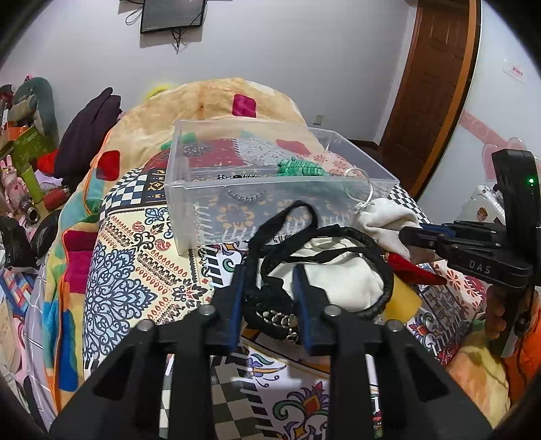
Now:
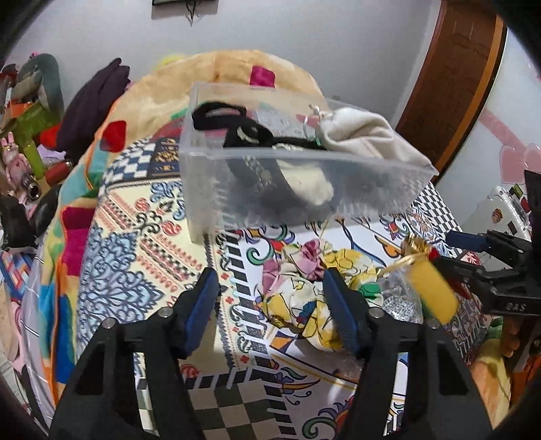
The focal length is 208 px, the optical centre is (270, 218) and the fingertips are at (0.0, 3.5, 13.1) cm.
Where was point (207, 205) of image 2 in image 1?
[190, 226]
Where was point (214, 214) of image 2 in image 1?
[197, 233]
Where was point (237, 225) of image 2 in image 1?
[215, 241]
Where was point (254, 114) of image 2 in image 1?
[234, 143]
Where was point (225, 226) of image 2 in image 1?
[205, 242]
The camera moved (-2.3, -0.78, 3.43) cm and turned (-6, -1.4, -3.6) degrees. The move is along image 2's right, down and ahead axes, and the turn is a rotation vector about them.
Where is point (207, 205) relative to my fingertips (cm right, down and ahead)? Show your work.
Match in image 1: (190, 226)
Lens distortion: too large to triangulate
Estimated depth ≈ 12.9 cm
Right of the camera ≈ -4.1 cm
Down from the camera ≈ -0.8 cm
Offset = (right, down, depth) - fingertips = (-4.1, -0.8, 12.9) - (0.0, 3.5, 13.1) = (-4.1, -4.3, -0.2) cm
If I closed now, would that point be between the fingertips? no
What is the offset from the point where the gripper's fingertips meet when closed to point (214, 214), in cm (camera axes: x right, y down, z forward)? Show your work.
Match in image 1: (197, 233)
Lens distortion: too large to triangulate
Estimated depth ≈ 13.9 cm
Right of the camera = (x - centre x) * depth / focal length = (214 - 270) * 13.9 / 208 = -3.7 cm
Down from the camera = (y - centre y) * depth / focal length = (214 - 218) * 13.9 / 208 = -0.3 cm
Offset = (right, down, depth) - fingertips = (-3.7, -0.3, 13.9) - (0.0, 3.5, 13.1) = (-3.7, -3.8, 0.8) cm
If I closed now, would that point be between the fingertips? no
